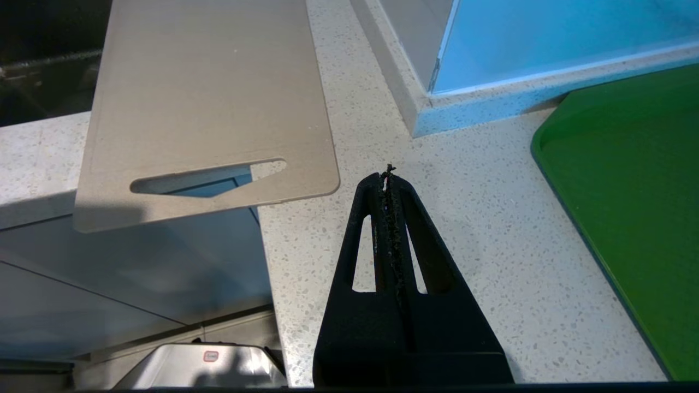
Which object has the greater depth, the counter at (481, 228) or the point at (265, 31)? the point at (265, 31)
Distance of the point at (643, 252) from the lens? roughly 41.5 cm
Which is farther away in this picture, the point at (664, 196) or the point at (75, 54)? the point at (75, 54)
At what distance from the camera does the point at (597, 261) appear? roughly 40.9 cm
At what distance from the camera does the point at (124, 339) appear? roughly 92.9 cm
Checking: how far is the point at (367, 49) from my camera right now? roughly 52.7 cm
Distance of the counter at (481, 228) relative to the point at (124, 339)? roughly 97.3 cm
